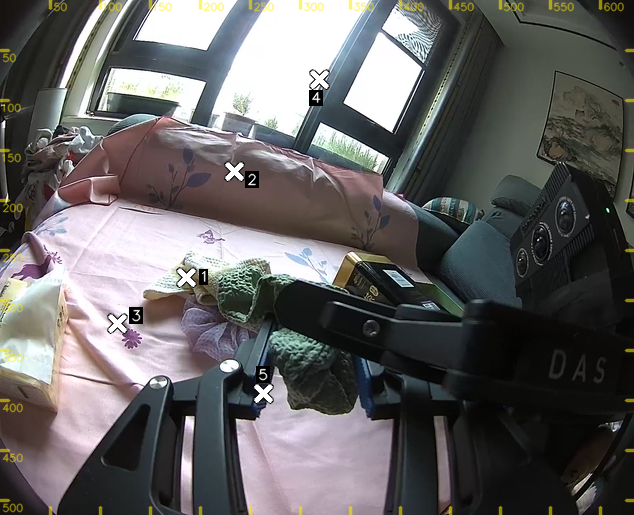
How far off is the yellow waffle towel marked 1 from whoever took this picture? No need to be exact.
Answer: 30 centimetres
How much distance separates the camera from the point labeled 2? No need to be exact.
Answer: 56 centimetres
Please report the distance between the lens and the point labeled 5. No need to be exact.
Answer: 8 centimetres
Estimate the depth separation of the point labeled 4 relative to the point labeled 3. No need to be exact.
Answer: 89 centimetres
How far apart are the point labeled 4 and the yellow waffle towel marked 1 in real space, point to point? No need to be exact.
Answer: 131 centimetres
